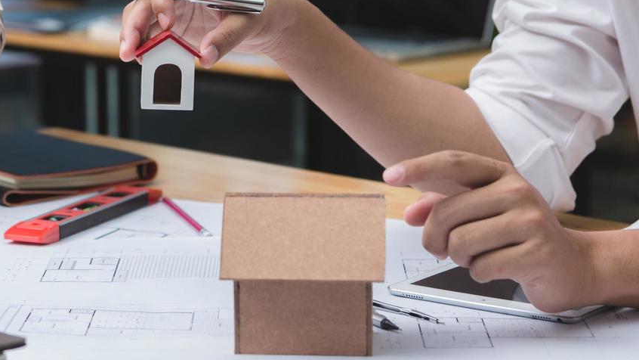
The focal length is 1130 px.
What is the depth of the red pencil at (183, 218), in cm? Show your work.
Edges: (163, 197), (208, 236)
Real size across the view ≈ 6.9 cm
Size in the image = sqrt((208 - 163)^2 + (236 - 197)^2) = 60 px
Depth = focal length * real size / size in the image = 1130 * 6.9 / 60 = 129.9 cm
